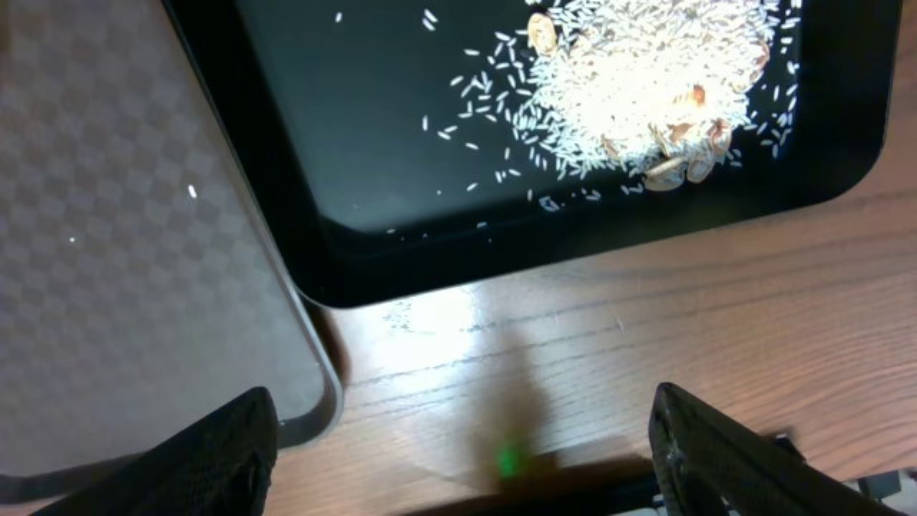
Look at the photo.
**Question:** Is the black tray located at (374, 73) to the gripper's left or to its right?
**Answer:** left

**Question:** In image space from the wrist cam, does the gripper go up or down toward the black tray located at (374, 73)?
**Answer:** up

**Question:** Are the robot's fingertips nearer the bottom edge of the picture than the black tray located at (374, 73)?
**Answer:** yes

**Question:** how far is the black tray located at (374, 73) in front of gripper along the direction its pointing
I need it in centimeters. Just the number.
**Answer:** 16.7

